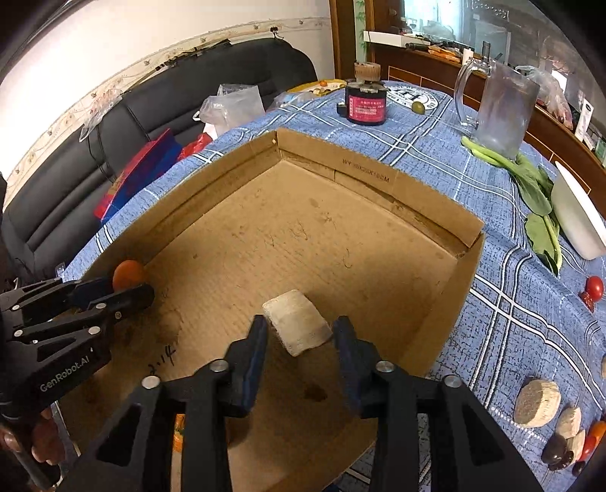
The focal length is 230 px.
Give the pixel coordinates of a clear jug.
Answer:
(499, 110)

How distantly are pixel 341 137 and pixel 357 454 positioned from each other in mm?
284

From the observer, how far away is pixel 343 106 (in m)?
0.268

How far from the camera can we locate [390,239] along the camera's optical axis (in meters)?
0.160

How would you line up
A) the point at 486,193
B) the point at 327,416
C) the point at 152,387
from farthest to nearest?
the point at 486,193 → the point at 327,416 → the point at 152,387

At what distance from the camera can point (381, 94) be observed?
229 millimetres

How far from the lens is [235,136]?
0.258 meters

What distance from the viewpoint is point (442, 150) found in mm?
226

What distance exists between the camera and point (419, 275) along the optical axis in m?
0.142

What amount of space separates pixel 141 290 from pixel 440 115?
1.523 feet

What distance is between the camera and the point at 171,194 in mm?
167

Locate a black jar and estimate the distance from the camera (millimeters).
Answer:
(365, 101), 238 millimeters

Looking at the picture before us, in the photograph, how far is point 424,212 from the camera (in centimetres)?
14.5

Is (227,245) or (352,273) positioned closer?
(352,273)

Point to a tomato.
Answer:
(594, 288)

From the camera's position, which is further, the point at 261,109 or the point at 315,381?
the point at 261,109

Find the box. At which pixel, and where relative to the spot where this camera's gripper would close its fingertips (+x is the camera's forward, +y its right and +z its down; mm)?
[435, 211], offset (9, 92, -71)

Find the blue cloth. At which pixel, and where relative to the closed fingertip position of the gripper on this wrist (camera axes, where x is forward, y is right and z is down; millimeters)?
(492,302), offset (-4, 140, -6)

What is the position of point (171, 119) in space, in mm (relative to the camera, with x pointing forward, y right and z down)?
(709, -518, -573)

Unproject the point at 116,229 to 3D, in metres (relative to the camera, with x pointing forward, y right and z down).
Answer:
(0.191, -0.195, -0.034)

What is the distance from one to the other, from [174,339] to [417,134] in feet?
1.138

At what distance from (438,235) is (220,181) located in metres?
0.186
